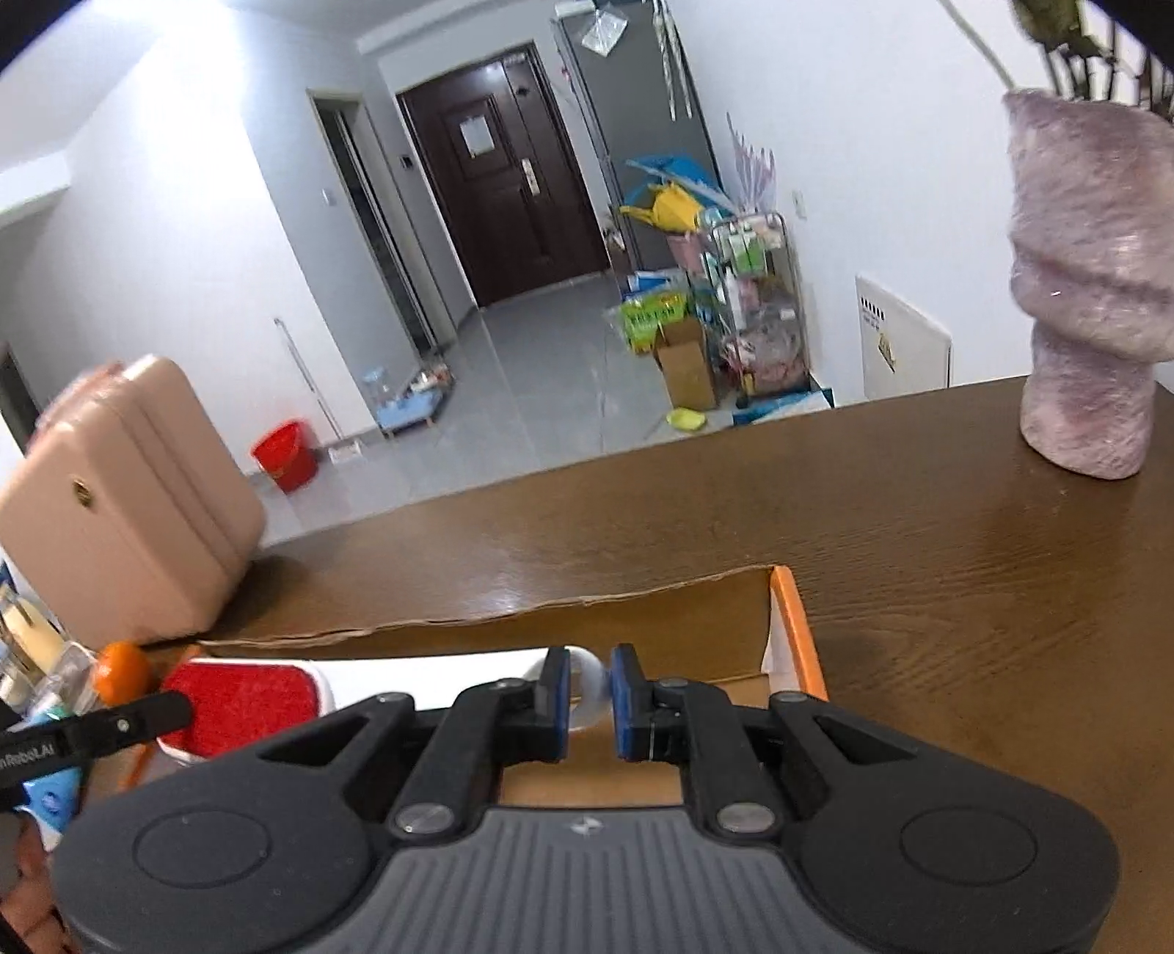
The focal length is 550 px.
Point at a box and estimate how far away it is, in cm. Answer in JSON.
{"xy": [682, 352], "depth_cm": 180.6}
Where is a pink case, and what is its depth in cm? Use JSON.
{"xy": [132, 521], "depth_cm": 30.8}
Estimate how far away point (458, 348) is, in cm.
357.6
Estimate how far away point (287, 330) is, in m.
2.24
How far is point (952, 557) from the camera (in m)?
0.24
